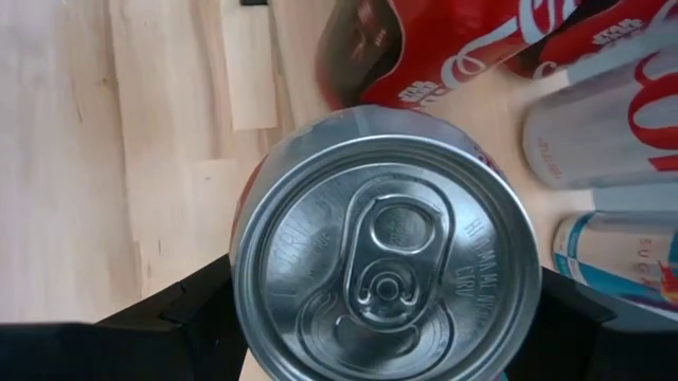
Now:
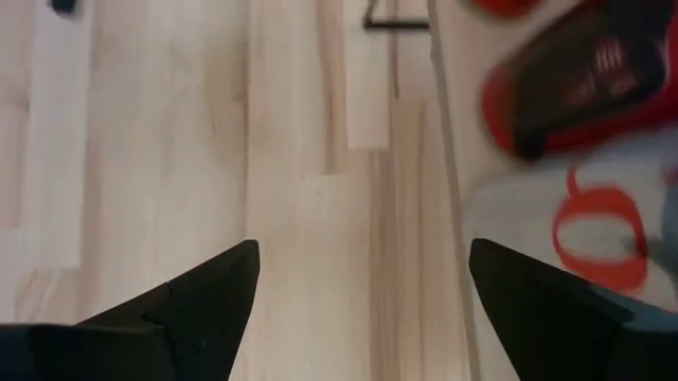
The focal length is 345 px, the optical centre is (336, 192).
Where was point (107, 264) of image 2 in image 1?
out of view
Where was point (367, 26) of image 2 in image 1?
[243, 4]
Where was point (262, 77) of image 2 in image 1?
[131, 60]
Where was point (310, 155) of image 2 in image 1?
[194, 139]
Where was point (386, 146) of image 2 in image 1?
[274, 124]
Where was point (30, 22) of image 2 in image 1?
out of view
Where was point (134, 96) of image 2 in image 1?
out of view
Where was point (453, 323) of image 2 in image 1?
hidden
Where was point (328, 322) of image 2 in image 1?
hidden
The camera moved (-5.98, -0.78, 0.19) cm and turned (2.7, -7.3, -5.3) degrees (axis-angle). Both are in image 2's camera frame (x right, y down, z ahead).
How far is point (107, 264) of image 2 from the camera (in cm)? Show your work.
In image 1: out of view, so can't triangulate
Estimated depth ≈ 29.0 cm
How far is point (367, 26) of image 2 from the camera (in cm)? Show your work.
In image 1: (243, 4)
Lens distortion: small
With the camera's turn undone = (243, 4) rotated by (-2.7, 7.3, 5.3) degrees = (306, 23)
Shift in x = 306 - 367 = -61 px
Pixels from centre = 306 - 336 = -30 px
Depth = (focal length · move right - pixels from centre · move ahead) / shift = (345 · (-5.98) - (-30) · 0.19) / (-61) = (-2063.1 - (-5.7)) / (-61) = -2057.4 / (-61) = 33.7 cm
